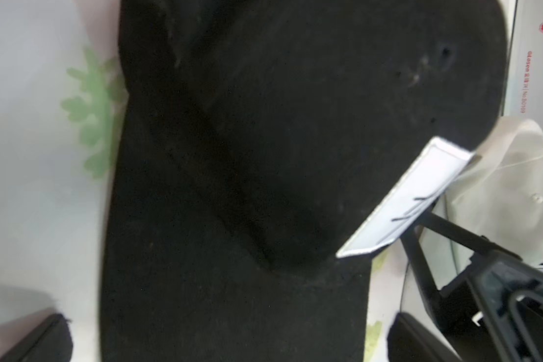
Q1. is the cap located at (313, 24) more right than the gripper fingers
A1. yes

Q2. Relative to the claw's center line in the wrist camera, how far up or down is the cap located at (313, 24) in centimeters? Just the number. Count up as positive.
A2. 7.7

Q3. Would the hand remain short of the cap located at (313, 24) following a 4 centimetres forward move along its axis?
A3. no

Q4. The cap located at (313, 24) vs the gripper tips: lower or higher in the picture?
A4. higher

